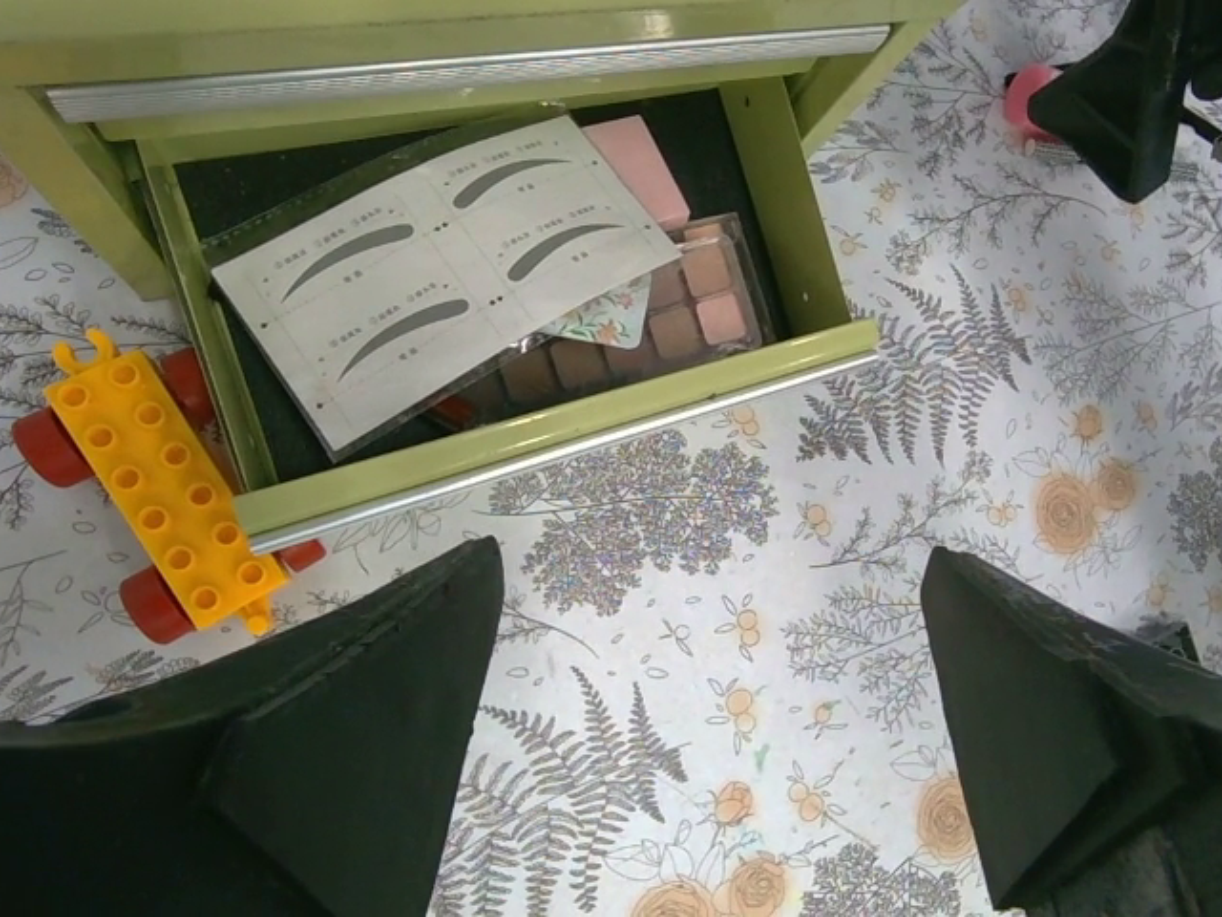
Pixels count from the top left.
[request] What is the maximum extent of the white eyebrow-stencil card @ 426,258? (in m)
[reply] 0.149 m
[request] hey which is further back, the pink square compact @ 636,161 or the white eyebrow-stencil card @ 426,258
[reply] the pink square compact
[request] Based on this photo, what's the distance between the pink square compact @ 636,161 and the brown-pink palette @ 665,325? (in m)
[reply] 0.072 m
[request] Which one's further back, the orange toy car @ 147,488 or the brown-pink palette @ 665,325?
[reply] the brown-pink palette
